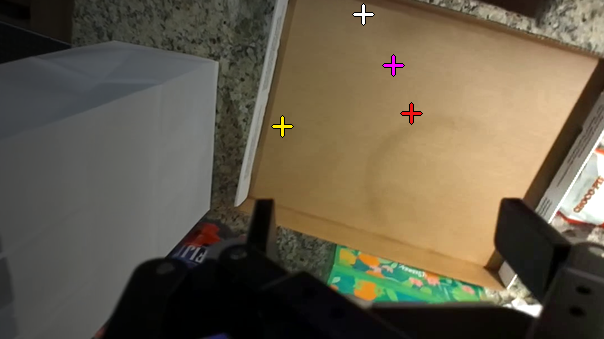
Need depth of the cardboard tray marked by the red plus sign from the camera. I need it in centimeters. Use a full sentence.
Relative to the camera, the cardboard tray marked by the red plus sign sits at a depth of 52.3 centimetres.
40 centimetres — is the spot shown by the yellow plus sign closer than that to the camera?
No.
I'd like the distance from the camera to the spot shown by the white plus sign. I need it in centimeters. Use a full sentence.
In this image, the depth of the spot shown by the white plus sign is roughly 49.0 centimetres.
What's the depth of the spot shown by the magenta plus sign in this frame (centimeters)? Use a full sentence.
The depth of the spot shown by the magenta plus sign is 50.5 centimetres.
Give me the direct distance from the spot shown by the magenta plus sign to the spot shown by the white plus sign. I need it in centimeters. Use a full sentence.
Measured in 3D, the distance from the spot shown by the magenta plus sign to the spot shown by the white plus sign is 7.1 centimetres.
